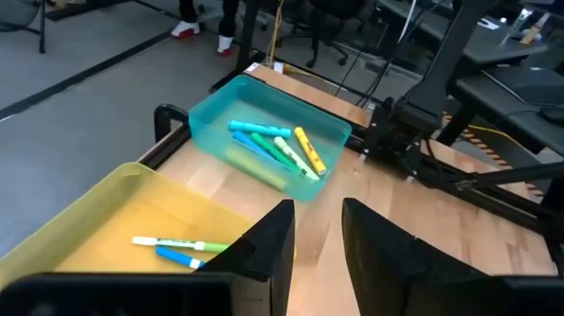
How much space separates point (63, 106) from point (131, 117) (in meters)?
0.329

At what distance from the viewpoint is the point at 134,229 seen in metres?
0.417

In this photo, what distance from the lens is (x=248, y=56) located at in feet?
7.164

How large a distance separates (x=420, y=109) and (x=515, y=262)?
1.072ft

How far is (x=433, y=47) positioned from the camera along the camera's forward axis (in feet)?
3.067

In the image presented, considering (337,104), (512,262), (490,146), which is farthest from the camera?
(490,146)

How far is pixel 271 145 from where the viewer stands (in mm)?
594

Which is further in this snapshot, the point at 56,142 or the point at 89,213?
the point at 56,142

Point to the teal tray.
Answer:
(206, 120)

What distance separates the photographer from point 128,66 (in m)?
1.979

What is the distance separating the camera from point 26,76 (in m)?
1.683

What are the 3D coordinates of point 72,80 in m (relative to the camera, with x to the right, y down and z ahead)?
(-1.174, -0.433, 1.747)

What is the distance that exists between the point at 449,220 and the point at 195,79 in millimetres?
1845

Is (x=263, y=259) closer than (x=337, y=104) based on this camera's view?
Yes

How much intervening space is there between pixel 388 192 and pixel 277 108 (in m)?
0.283

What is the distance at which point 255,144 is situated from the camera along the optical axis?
1.914ft

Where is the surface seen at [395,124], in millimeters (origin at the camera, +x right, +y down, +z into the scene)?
(221, -65, 589)

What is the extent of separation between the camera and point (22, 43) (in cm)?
187.9
